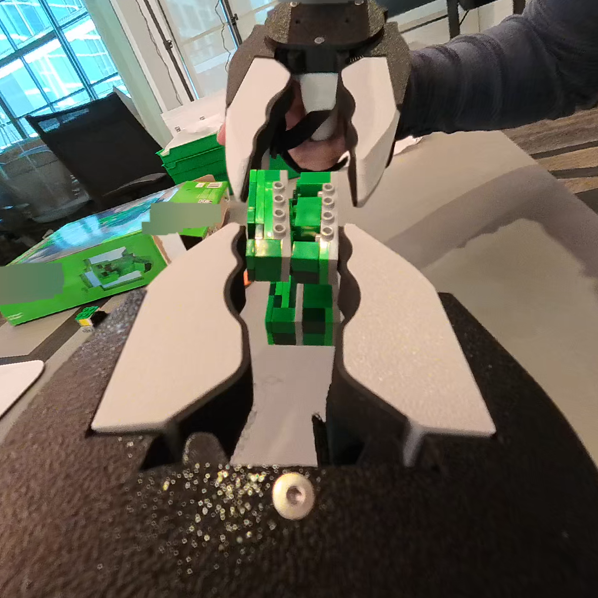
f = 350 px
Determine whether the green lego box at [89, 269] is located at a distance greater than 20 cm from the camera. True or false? True
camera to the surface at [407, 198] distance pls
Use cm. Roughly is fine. The surface at [407, 198] sits about 45 cm away.
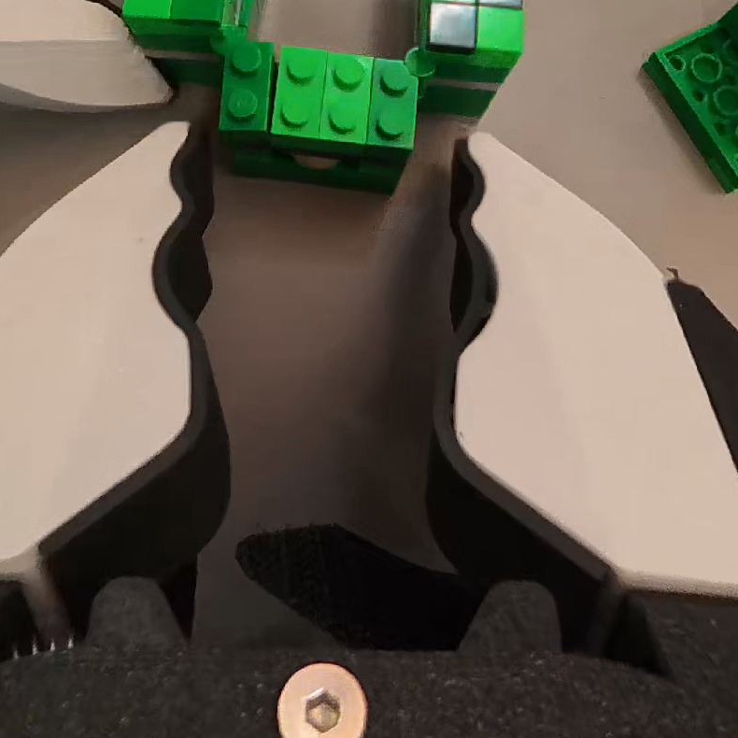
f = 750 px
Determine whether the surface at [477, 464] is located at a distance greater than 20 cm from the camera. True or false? False
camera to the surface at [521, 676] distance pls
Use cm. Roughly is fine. The surface at [521, 676] sits about 6 cm away.
